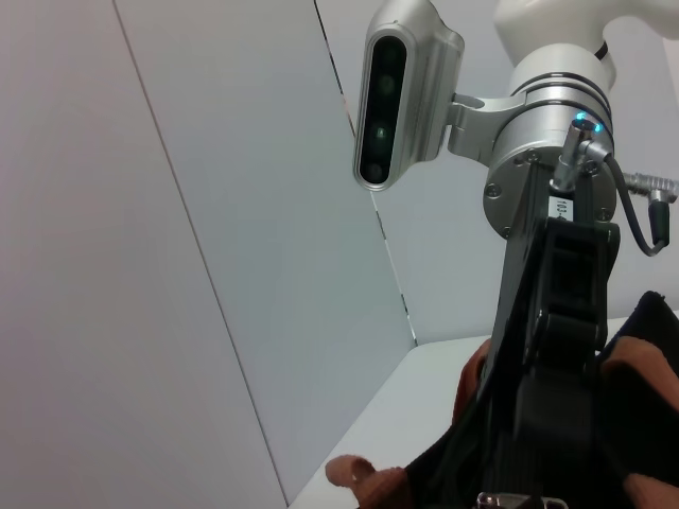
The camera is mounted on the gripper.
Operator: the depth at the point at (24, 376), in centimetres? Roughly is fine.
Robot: 41 centimetres
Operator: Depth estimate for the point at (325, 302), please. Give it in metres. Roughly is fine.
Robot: 0.76 metres
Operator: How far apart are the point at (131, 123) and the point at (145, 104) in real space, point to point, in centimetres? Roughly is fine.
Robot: 3 centimetres
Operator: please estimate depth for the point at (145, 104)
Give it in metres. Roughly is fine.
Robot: 0.56 metres
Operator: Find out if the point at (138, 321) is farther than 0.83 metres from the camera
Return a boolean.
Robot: False
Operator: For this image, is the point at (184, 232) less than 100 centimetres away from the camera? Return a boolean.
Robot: True
